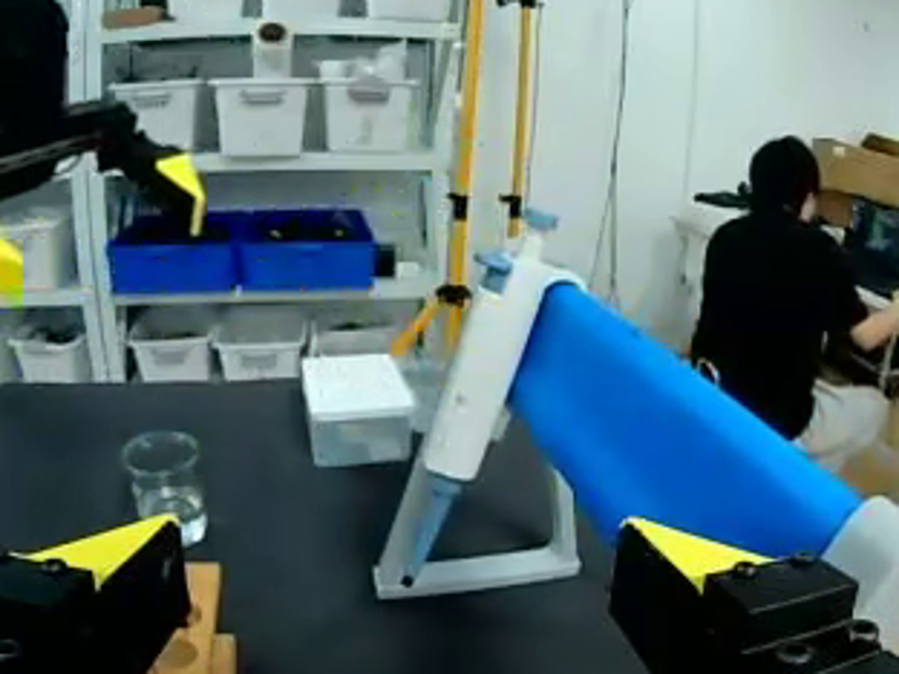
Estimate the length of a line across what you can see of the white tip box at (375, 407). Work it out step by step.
Actual size: about 10.8 cm
Endpoints: (307, 414), (416, 403)
Apparent size = sqrt((416 - 307)^2 + (414 - 403)^2) = 110 px
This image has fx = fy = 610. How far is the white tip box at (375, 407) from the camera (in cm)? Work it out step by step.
Depth = focal length * actual size / apparent size = 610 * 10.8 / 110 = 59.9 cm
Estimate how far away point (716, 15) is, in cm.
237.0
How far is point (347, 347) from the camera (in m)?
2.208
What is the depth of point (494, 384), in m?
0.301
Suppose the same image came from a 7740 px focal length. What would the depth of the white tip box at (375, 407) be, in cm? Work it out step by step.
Depth = focal length * actual size / apparent size = 7740 * 10.8 / 110 = 759.9 cm
